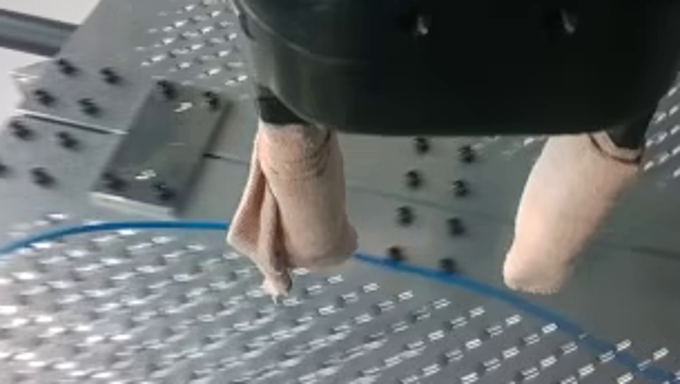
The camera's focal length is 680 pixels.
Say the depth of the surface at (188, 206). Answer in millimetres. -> Around 406 millimetres
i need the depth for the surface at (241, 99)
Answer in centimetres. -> Around 46.1 centimetres
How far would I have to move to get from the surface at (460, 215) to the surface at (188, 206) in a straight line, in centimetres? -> Around 16.1 centimetres
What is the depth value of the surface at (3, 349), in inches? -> Around 13.7 inches
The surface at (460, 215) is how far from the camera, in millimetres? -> Around 406 millimetres
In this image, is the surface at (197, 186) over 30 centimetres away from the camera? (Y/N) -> Y
